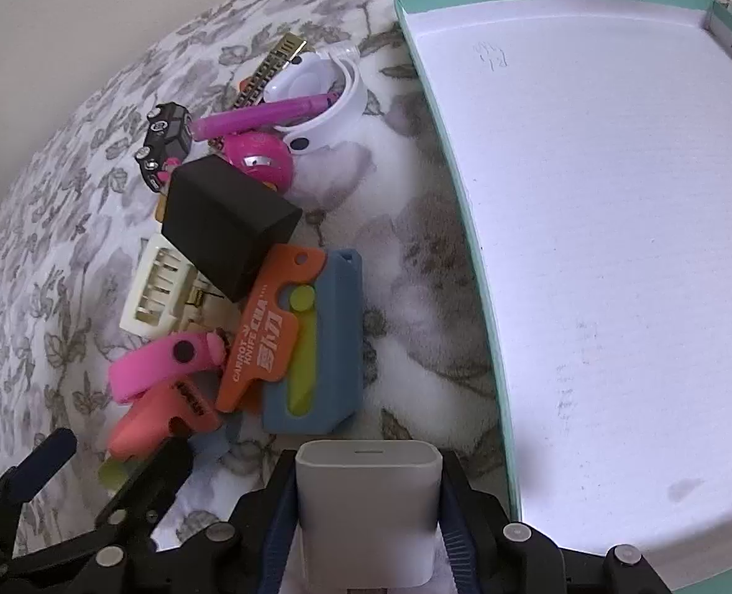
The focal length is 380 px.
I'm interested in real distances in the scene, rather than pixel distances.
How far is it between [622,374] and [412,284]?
0.272 ft

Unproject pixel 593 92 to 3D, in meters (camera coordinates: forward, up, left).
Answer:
(0.141, 0.104, -0.107)

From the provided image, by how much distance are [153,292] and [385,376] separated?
4.45 inches

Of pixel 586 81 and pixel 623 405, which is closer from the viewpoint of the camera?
pixel 623 405

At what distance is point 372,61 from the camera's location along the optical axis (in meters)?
0.197

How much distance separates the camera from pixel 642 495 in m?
0.088

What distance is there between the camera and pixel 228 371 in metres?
0.135

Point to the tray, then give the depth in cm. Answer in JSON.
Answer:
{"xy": [668, 233], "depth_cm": 11.1}

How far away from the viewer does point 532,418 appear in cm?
11.1

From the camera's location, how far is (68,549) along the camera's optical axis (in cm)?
7.2

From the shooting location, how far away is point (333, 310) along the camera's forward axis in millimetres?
132

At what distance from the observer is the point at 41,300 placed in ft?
0.885

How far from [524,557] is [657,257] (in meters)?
0.115

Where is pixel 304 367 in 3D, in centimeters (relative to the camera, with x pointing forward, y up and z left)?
(13.0, -2.4, 2.1)

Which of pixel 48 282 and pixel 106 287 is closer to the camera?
pixel 106 287

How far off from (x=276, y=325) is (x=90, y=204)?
0.276 m

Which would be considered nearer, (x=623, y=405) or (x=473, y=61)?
(x=623, y=405)

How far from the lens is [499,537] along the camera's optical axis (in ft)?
0.219
